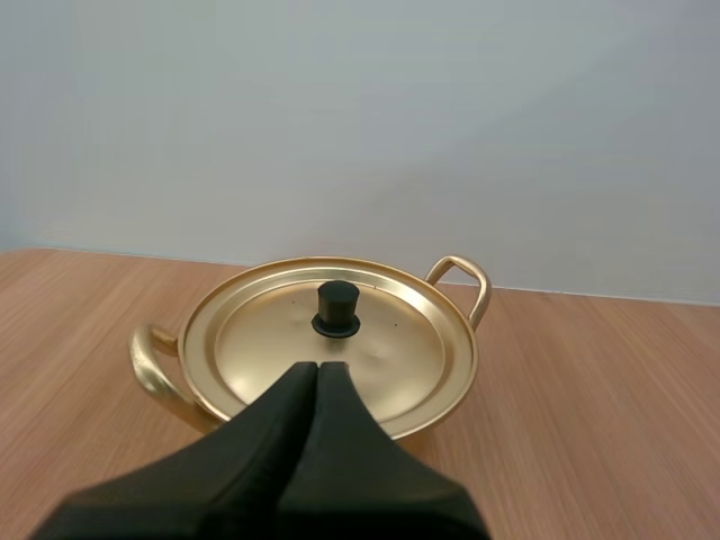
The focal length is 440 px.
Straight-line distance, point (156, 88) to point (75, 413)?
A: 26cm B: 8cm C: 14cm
A
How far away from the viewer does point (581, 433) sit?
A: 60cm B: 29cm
B
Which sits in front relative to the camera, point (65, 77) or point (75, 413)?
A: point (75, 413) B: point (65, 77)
A
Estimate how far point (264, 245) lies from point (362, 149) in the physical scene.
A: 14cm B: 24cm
A
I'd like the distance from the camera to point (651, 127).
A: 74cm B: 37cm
B
